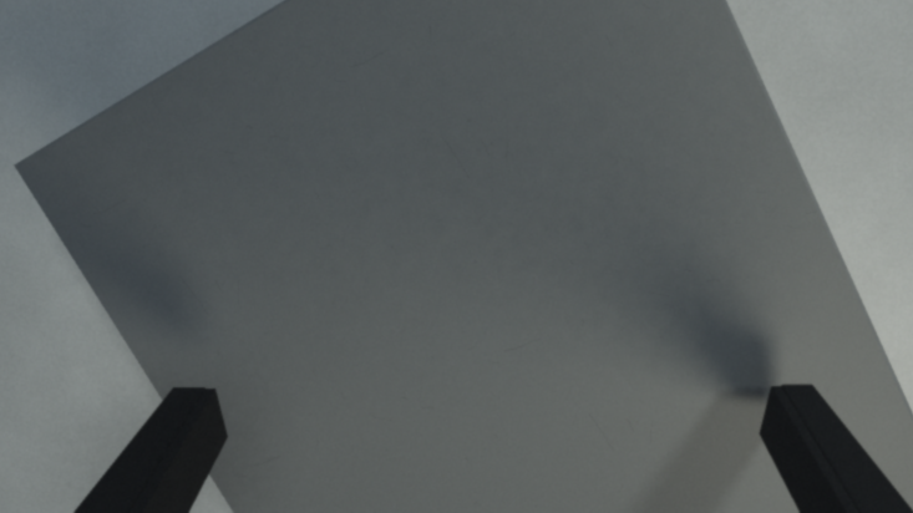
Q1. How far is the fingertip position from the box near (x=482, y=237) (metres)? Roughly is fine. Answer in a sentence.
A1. The Euclidean distance from the gripper fingertips to the box near (x=482, y=237) is 0.03 m.

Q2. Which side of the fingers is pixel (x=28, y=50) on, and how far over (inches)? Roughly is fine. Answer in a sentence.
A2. For the fingers to line up with pixel (x=28, y=50), the hand should shift 4 in left.

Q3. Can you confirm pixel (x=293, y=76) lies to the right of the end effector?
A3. No

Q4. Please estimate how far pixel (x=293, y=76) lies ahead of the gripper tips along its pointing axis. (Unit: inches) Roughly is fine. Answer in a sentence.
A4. Ignoring sideways offset, pixel (x=293, y=76) is ahead of the fingertips along the gripper's axis by 1 in.

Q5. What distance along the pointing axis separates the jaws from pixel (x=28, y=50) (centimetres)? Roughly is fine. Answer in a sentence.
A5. The approach depth from the fingertips to pixel (x=28, y=50) is about 7 cm.

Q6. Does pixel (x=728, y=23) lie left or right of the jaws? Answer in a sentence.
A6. Pixel (x=728, y=23) is positioned to the gripper's right.

